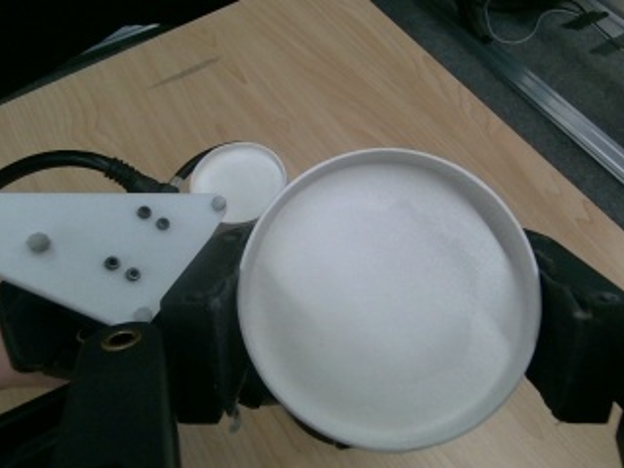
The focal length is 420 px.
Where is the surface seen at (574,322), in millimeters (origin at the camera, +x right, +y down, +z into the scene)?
(45, 15, 69)

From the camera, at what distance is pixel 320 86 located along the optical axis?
0.465 m

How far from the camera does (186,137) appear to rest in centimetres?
44.5

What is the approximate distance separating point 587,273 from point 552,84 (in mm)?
1474

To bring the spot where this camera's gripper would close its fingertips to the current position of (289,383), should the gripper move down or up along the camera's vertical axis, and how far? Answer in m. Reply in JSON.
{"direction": "down", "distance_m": 0.020}

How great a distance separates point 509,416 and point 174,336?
32.1 centimetres

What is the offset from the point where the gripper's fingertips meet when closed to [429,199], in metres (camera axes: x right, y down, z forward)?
(0.007, -0.015, -0.027)

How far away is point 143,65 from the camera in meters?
0.494

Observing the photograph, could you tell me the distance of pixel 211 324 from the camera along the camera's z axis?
71 millimetres

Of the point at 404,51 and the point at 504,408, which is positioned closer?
the point at 504,408

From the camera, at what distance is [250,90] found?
46.9 centimetres

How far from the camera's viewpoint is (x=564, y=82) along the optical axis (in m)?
1.281

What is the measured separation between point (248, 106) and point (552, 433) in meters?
0.411

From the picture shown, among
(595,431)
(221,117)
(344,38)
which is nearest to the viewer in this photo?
(595,431)

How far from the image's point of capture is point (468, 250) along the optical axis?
0.274 feet

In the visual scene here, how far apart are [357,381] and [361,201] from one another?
0.116ft

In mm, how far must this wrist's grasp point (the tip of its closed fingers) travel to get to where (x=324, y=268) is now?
30

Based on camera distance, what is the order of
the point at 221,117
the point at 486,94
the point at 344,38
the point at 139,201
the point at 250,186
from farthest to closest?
1. the point at 486,94
2. the point at 344,38
3. the point at 221,117
4. the point at 250,186
5. the point at 139,201

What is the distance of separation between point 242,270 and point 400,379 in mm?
37

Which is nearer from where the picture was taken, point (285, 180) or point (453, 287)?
point (453, 287)

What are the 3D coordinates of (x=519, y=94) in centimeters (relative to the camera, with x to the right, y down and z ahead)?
(64.6, -43.4, 126.9)

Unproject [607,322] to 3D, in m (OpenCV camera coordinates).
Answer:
(0.049, 0.015, 0.067)

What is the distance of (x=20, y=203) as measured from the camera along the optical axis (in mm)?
125

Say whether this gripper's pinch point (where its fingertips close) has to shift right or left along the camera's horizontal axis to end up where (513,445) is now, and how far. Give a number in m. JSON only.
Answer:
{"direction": "right", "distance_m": 0.134}

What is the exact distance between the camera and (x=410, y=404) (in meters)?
0.079

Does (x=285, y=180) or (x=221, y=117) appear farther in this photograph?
(x=221, y=117)

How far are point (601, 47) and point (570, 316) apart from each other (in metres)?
1.690
